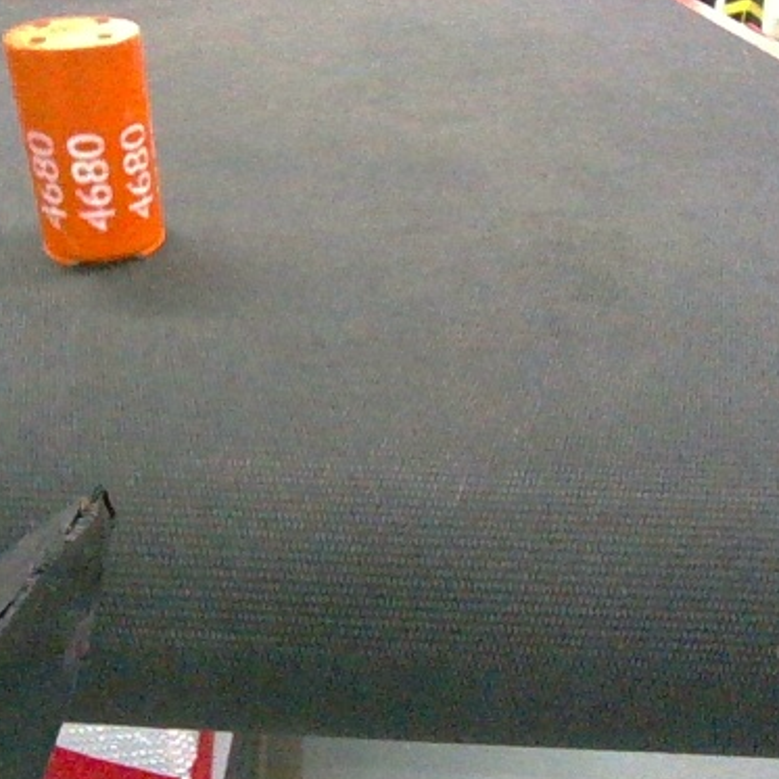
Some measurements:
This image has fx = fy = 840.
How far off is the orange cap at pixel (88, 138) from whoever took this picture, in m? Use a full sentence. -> In camera coordinates, the orange cap at pixel (88, 138) has a depth of 0.286m.
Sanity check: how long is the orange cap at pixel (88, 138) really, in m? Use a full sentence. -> The physical length of the orange cap at pixel (88, 138) comes to roughly 0.088m.
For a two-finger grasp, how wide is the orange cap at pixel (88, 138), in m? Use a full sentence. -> The true width of the orange cap at pixel (88, 138) is 0.044m.
